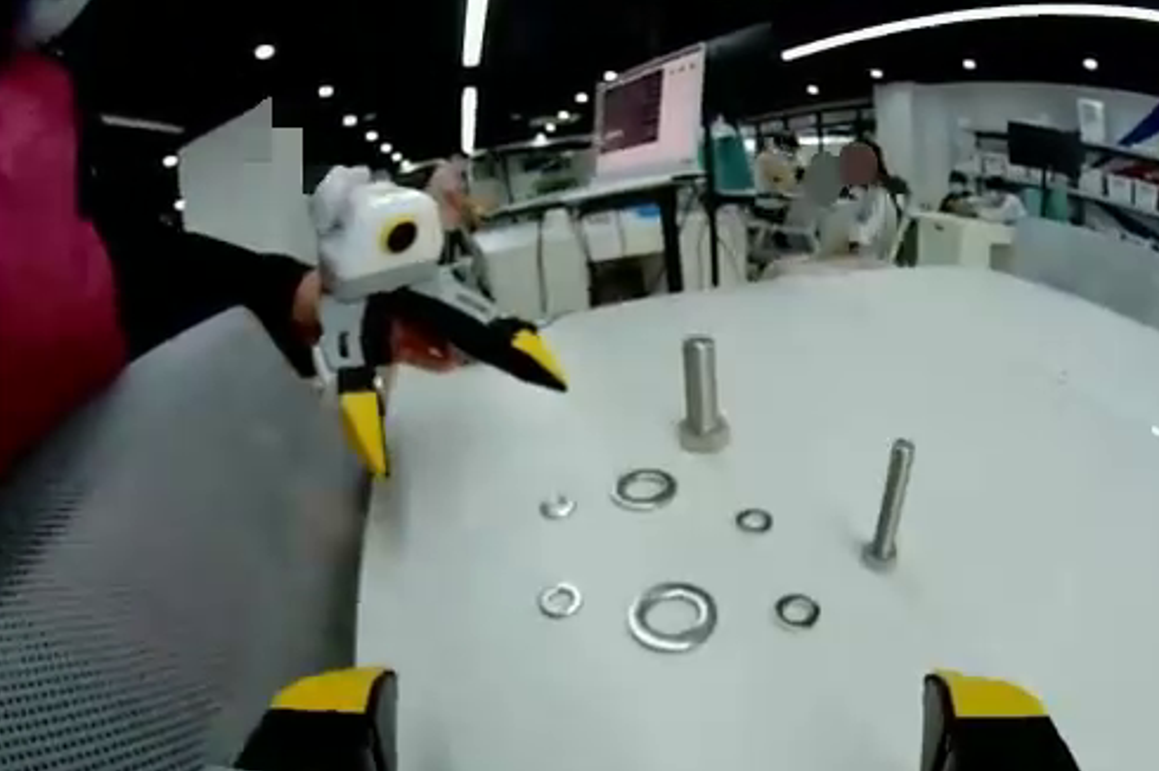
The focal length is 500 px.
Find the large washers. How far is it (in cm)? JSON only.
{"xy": [670, 618], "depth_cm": 19.8}
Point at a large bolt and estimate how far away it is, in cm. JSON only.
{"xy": [698, 393], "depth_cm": 29.4}
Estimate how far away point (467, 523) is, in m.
0.269
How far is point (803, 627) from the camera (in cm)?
18.4
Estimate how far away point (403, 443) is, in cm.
36.7
